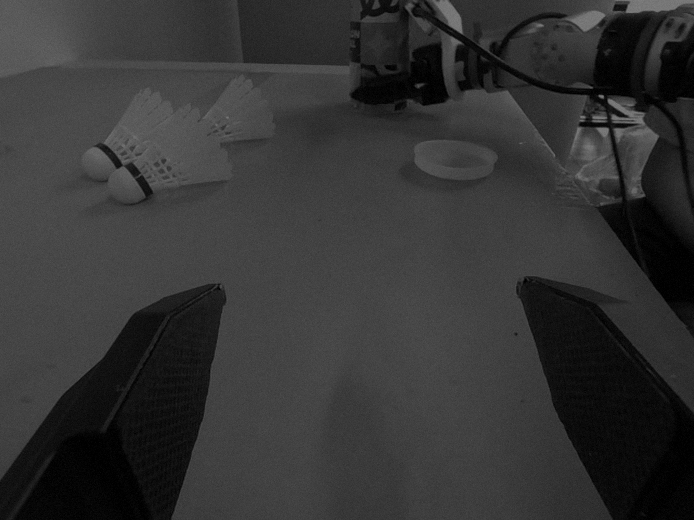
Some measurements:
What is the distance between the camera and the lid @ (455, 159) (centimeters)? 37.2
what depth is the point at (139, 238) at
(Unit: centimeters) 26.3
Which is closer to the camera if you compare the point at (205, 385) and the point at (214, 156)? point at (205, 385)
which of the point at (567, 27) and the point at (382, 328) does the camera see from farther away point at (567, 27)
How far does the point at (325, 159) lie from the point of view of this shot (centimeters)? 37.6
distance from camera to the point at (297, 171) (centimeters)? 35.5
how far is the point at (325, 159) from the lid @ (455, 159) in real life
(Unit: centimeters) 11.4
